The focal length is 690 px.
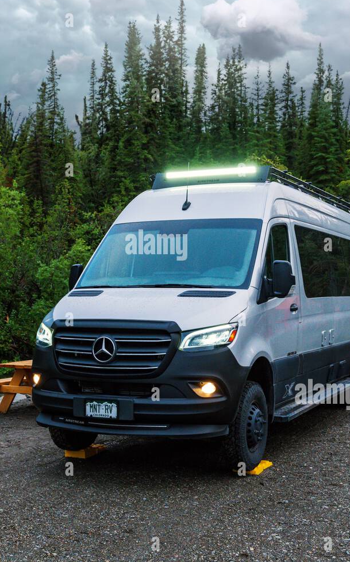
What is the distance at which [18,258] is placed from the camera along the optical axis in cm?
1851

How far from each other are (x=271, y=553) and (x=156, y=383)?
179cm

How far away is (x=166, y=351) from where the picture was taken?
6.01 meters

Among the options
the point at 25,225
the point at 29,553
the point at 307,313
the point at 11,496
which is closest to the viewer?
the point at 29,553

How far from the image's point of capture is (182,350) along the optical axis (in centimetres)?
599

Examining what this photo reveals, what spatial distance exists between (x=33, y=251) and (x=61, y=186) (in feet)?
152

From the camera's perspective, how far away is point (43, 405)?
654 cm

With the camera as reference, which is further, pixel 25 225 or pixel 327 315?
pixel 25 225

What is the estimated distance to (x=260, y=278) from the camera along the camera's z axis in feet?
22.5

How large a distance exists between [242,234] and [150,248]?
3.33ft

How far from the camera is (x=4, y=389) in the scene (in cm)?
1033

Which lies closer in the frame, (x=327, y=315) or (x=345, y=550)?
(x=345, y=550)

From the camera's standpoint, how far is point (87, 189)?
234 feet

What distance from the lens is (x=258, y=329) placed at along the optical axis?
6.69 meters

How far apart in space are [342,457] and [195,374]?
270cm

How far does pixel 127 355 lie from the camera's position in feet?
20.1

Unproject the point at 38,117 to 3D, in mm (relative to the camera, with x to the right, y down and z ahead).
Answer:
(-15790, -18913, 78866)

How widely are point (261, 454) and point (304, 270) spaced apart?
2.54 metres

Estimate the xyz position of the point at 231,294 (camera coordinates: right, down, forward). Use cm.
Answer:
(53, 13, 645)

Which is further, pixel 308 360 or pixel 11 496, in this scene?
pixel 308 360

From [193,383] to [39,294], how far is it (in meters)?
12.3

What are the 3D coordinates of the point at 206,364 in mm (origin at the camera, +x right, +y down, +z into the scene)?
(268, 721, 5976)

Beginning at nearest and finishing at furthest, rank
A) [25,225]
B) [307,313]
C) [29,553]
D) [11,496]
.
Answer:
[29,553], [11,496], [307,313], [25,225]
